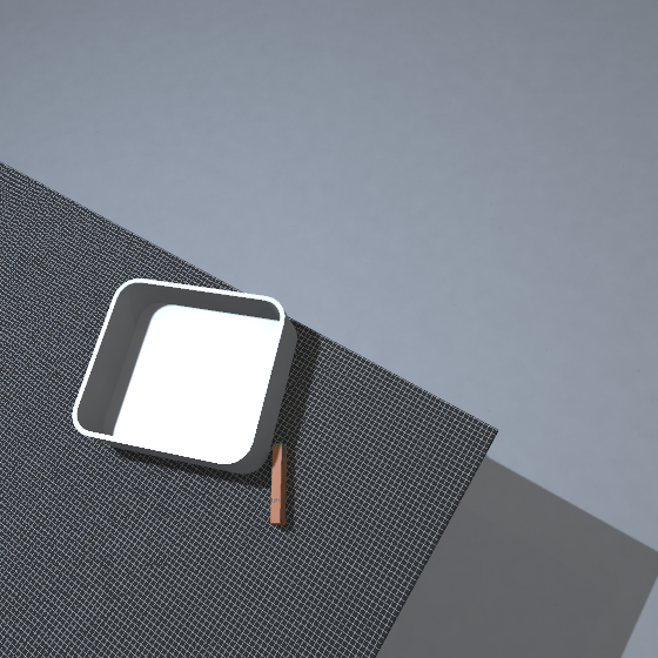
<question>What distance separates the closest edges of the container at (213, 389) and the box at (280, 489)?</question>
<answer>0.014 m</answer>
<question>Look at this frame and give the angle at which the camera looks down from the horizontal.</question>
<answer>67°</answer>
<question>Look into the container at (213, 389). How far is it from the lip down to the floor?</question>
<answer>0.099 m</answer>
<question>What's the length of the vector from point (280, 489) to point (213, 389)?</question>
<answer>0.247 m</answer>
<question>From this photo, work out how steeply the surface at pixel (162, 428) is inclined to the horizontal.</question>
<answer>0°</answer>
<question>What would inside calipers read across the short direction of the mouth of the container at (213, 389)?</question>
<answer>0.296 m</answer>
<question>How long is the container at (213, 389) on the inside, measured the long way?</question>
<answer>0.331 m</answer>
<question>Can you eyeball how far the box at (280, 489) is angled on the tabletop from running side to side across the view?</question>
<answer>90°</answer>
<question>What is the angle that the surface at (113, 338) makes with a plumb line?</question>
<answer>0°</answer>
